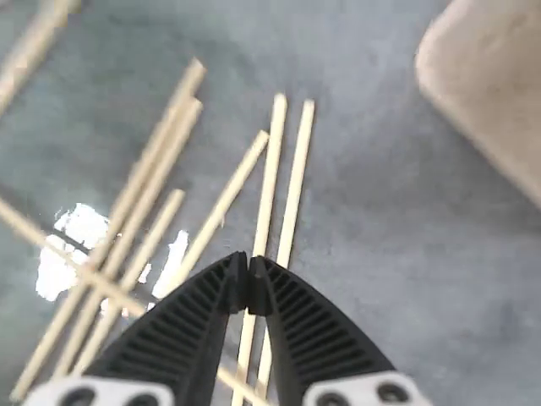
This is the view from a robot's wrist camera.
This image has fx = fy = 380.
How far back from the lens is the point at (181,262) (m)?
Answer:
0.180 metres
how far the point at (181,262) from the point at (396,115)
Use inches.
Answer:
4.6 inches
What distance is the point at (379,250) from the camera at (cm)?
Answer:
17.7 centimetres
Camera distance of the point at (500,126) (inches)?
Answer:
6.3 inches
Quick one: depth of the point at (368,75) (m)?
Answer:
0.162 metres
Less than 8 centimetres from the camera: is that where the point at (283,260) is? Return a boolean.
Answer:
false
